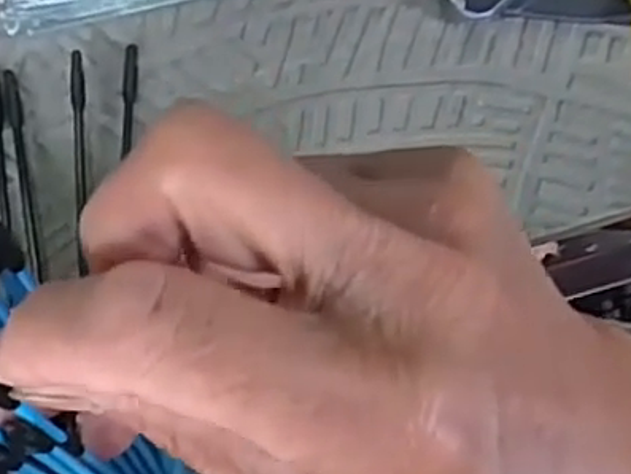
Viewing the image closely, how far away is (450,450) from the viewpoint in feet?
0.471

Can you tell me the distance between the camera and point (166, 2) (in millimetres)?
332

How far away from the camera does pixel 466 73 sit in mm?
329

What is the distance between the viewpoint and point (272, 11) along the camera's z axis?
0.332 metres

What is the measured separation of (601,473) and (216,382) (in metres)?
0.085

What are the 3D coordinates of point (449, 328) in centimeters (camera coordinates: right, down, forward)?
(2.1, 1.4, 14.8)

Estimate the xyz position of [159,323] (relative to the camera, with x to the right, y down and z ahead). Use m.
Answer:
(-0.022, 0.012, 0.137)

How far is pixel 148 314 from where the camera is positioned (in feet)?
0.448

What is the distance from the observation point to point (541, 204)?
319 mm

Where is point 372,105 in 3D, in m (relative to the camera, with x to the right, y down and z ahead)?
(0.019, -0.044, 0.326)

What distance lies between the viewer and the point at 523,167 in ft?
1.055

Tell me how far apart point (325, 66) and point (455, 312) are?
19.3 centimetres

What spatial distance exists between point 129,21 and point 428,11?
0.102 meters

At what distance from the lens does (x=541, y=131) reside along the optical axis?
325mm

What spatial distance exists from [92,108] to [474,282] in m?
0.202

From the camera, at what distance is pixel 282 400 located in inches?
5.44
